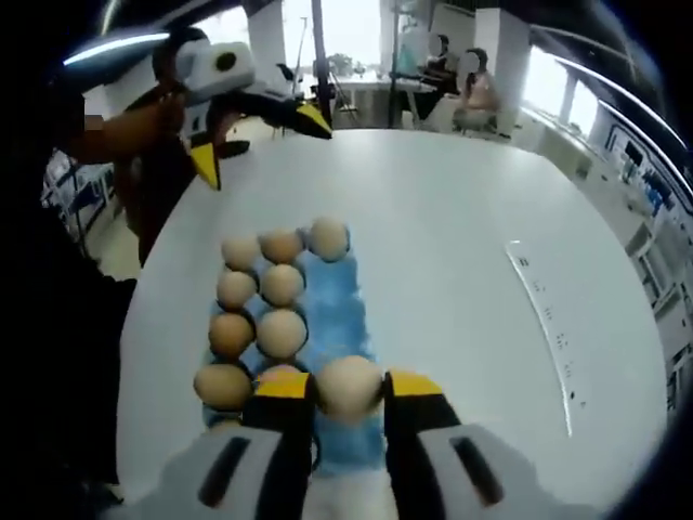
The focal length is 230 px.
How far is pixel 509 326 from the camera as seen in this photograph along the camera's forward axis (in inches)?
8.12

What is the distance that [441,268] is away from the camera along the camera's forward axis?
25.7cm

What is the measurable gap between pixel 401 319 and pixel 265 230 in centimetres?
21.5

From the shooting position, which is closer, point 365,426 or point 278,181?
point 365,426

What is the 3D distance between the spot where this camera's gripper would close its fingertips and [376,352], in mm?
75

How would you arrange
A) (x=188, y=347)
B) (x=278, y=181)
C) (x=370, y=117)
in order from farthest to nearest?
(x=370, y=117) → (x=278, y=181) → (x=188, y=347)

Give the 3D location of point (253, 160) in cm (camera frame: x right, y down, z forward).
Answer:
(-22.2, -24.7, 45.5)

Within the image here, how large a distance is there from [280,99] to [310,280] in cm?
20.3

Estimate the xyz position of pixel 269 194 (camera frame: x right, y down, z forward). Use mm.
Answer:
(-137, -124, 358)

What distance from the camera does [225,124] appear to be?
0.206m

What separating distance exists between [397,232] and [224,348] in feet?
0.794

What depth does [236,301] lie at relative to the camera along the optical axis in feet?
0.620

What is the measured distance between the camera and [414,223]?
0.305 m

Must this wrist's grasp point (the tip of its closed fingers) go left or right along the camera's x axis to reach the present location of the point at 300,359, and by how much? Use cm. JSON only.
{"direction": "left", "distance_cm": 4.9}

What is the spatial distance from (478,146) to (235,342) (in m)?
0.727

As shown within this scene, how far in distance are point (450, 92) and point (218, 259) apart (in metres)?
2.293

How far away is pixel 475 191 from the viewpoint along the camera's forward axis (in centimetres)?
36.8

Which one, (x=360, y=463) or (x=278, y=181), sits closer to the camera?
(x=360, y=463)

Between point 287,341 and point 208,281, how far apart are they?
0.162m

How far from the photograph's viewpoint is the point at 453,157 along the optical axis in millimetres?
457

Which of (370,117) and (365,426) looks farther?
(370,117)

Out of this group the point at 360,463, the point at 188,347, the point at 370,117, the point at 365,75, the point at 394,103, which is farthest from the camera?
the point at 370,117

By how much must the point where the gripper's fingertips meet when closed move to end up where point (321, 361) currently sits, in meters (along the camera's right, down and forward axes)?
(-0.034, 0.019, 0.040)

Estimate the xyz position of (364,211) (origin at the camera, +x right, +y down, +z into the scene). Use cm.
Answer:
(2.1, -8.0, 32.1)

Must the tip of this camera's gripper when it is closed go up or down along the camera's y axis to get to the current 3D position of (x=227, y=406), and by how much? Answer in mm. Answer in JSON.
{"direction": "down", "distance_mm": 47}

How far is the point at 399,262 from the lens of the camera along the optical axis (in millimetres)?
263

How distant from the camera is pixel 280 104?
0.193 m
